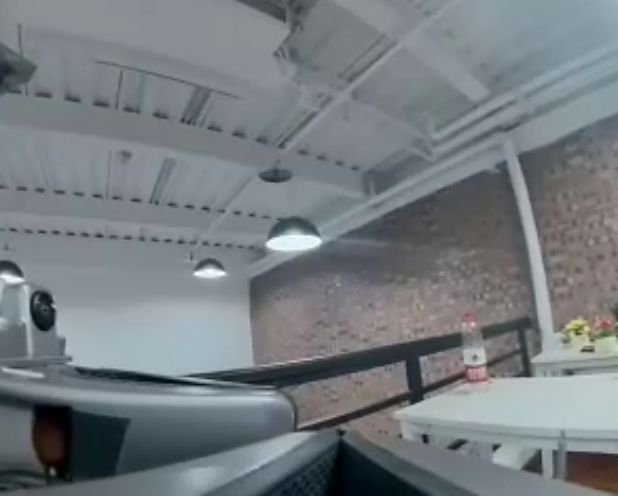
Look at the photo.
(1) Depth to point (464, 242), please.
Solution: About 233.0 centimetres.
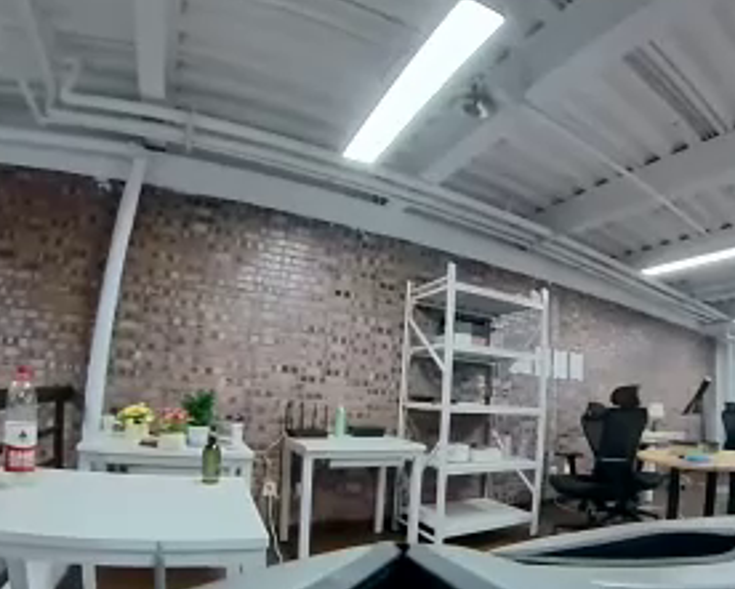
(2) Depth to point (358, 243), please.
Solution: About 257.2 centimetres.
